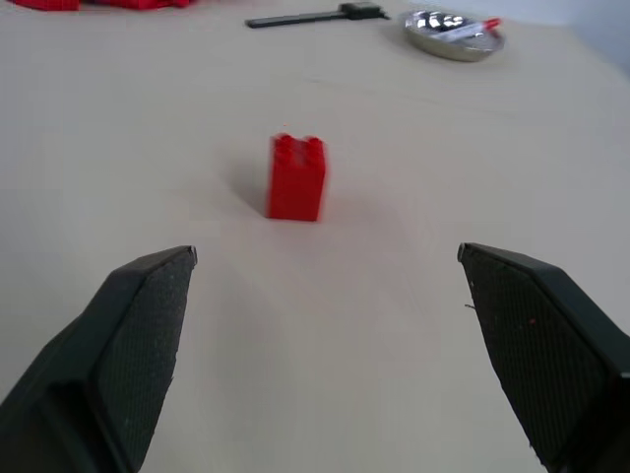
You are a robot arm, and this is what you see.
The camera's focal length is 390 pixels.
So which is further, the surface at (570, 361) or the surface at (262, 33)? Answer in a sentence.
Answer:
Between the surface at (570, 361) and the surface at (262, 33), the object deeper in the scene is the surface at (262, 33).
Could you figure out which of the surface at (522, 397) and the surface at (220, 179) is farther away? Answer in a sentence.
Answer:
Between the surface at (522, 397) and the surface at (220, 179), the object deeper in the scene is the surface at (220, 179).
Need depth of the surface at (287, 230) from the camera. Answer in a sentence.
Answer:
The surface at (287, 230) is at a depth of 23.3 centimeters.
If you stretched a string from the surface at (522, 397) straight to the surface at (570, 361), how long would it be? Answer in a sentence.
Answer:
distance from the surface at (522, 397) to the surface at (570, 361) is roughly 1.6 centimeters
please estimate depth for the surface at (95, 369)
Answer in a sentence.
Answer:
From the viewpoint of this photo, the surface at (95, 369) is 5.6 centimeters away.
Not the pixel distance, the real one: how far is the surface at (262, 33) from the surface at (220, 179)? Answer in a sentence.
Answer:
Between the surface at (262, 33) and the surface at (220, 179), the distance is 31.2 centimeters.
